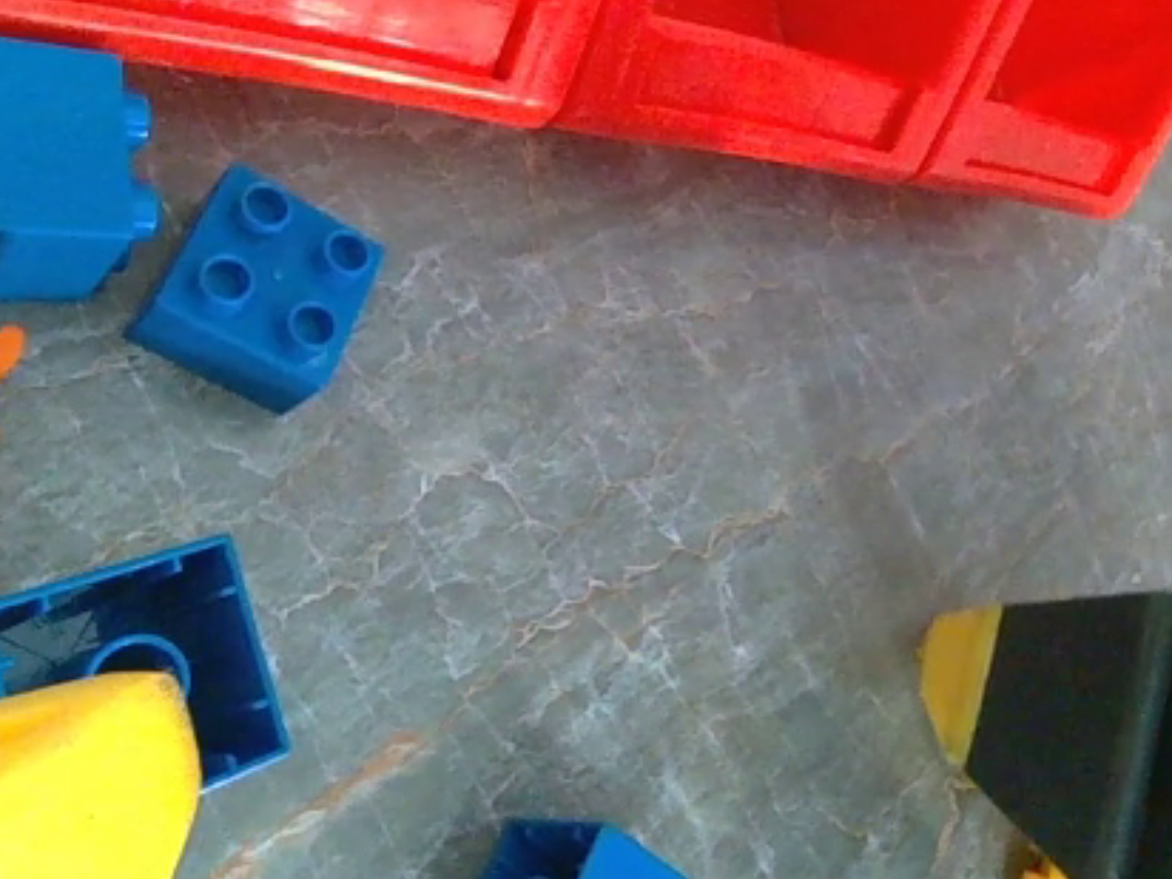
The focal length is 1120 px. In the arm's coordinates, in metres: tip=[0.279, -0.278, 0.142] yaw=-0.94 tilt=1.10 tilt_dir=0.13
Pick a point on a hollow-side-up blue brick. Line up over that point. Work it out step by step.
Hollow-side-up blue brick: pixel (120, 650)
Where the gripper would land: (303, 774)
Error right in the picture ≈ -0.025 m
Error up in the picture ≈ 0.015 m
Picture right, in the arm's axes = (cos(yaw), sin(yaw)) = (cos(-0.94), sin(-0.94)) = (0.590, -0.808)
Picture up, in the arm's axes = (-sin(yaw), cos(yaw)) = (0.808, 0.590)
Move = error right × picture right + error up × picture up = -0.025 × (0.590, -0.808) + 0.015 × (0.808, 0.590) = (-0.003, 0.029) m
Target = tip + move = (0.279, -0.278) + (-0.003, 0.029) = (0.276, -0.249) m
Length of the move = √((-0.003)² + 0.029²) = 0.029 m
Lined up before moving (within 0.02 m)? 0.029 ≥ 0.02, so no
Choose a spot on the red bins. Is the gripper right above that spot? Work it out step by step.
Red bins: pixel (789, 98)
Where the gripper would land: (303, 774)
Error right in the picture ≈ 0.099 m
Error up in the picture ≈ 0.159 m
Picture right, in the arm's axes = (cos(yaw), sin(yaw)) = (cos(-0.94), sin(-0.94)) = (0.590, -0.808)
Picture up, in the arm's axes = (-sin(yaw), cos(yaw)) = (0.808, 0.590)
Move = error right × picture right + error up × picture up = 0.099 × (0.590, -0.808) + 0.159 × (0.808, 0.590) = (0.187, 0.014) m
Target = tip + move = (0.279, -0.278) + (0.187, 0.014) = (0.466, -0.264) m
Length of the move = √(0.187² + 0.014²) = 0.188 m
Lined up (within 0.02 m)? 0.188 ≥ 0.02, so no
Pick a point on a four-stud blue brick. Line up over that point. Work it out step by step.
Four-stud blue brick: pixel (257, 283)
Where the gripper would land: (303, 774)
Error right in the picture ≈ -0.011 m
Error up in the picture ≈ 0.080 m
Picture right, in the arm's axes = (cos(yaw), sin(yaw)) = (cos(-0.94), sin(-0.94)) = (0.590, -0.808)
Picture up, in the arm's axes = (-sin(yaw), cos(yaw)) = (0.808, 0.590)
Move = error right × picture right + error up × picture up = -0.011 × (0.590, -0.808) + 0.080 × (0.808, 0.590) = (0.058, 0.056) m
Target = tip + move = (0.279, -0.278) + (0.058, 0.056) = (0.337, -0.222) m
Length of the move = √(0.058² + 0.056²) = 0.081 m
Lined up before moving (within 0.02 m)? 0.081 ≥ 0.02, so no
